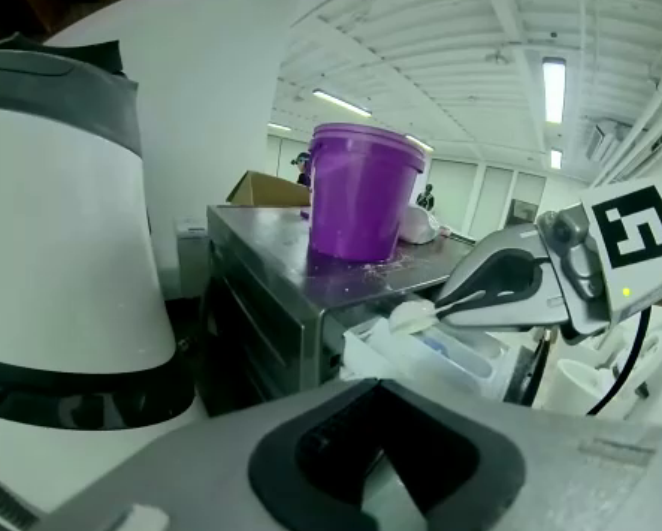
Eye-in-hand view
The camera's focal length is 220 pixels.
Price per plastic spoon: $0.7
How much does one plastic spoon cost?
$0.7
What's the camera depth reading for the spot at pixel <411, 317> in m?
That's 0.18 m.
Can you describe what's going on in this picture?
This is a wide-angle view of a bright indoor space with a white ceiling and strip lights. A bucket stands on a metal surface near a cardboard box, and a grey gripper with a black-and-white marker reaches in from the right. Below it is a white bin with assorted items, and a large white and grey machine part fills the left side.
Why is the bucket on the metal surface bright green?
It isn't green; it's purple.
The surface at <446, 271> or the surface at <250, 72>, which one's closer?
The surface at <446, 271>.
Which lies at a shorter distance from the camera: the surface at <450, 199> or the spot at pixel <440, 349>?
Going with the spot at pixel <440, 349>.
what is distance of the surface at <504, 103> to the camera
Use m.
Roughly 2.15 m.
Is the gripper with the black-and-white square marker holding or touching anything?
It seems to have a thin, pale utensil-like object at its tip.
